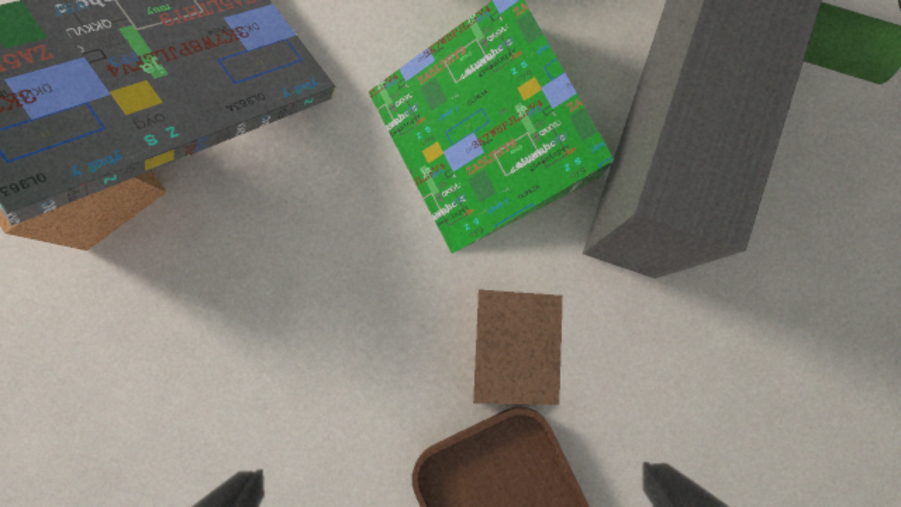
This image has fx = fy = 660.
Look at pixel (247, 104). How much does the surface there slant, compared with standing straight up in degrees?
Around 59 deg

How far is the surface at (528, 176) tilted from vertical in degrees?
Around 68 deg

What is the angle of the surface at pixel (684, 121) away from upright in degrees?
Around 90 deg

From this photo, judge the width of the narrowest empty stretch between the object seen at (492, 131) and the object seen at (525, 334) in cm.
Around 2.9 cm

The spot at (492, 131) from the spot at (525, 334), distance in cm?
Around 12.8 cm

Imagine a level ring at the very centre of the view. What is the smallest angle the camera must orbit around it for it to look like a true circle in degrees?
Around 7 deg

